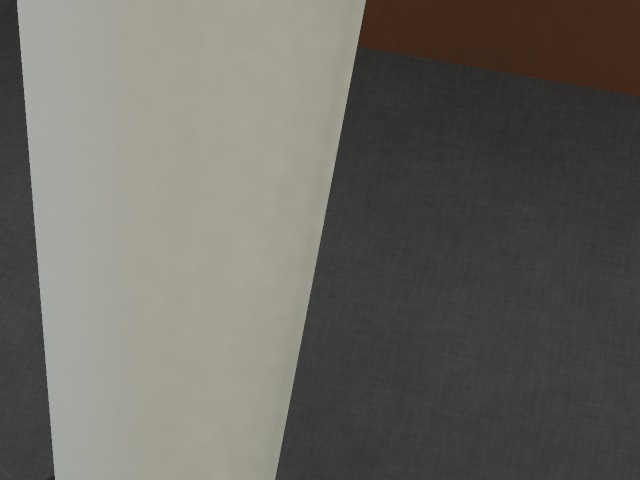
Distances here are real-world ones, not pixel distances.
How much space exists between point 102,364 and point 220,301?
4.8 centimetres

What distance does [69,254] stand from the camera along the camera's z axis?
322mm

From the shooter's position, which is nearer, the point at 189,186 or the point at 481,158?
the point at 189,186

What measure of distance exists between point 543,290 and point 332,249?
14.3 cm

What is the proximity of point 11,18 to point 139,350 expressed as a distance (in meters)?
0.684

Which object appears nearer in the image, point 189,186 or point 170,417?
point 189,186

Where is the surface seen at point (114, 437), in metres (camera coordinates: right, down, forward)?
(-0.063, 0.060, 0.375)

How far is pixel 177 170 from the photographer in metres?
0.283

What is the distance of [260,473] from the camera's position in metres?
0.420

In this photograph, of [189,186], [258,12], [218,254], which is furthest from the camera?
[218,254]

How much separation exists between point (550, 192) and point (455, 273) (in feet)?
0.308

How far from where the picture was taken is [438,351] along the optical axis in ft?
2.570

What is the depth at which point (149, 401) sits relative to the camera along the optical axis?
357 mm

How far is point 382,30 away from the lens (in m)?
0.909

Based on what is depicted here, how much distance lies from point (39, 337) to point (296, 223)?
519 millimetres

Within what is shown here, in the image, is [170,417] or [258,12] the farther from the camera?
[170,417]

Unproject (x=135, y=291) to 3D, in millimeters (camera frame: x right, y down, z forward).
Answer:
(-48, 13, 319)

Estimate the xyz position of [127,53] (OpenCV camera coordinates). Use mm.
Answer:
(-40, -39, 259)

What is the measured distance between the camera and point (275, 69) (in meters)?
0.266

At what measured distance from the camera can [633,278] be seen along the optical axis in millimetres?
806

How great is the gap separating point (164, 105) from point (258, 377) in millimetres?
121

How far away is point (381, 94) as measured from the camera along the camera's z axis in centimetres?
90.3

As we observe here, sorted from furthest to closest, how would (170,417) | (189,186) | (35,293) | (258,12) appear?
(35,293)
(170,417)
(189,186)
(258,12)
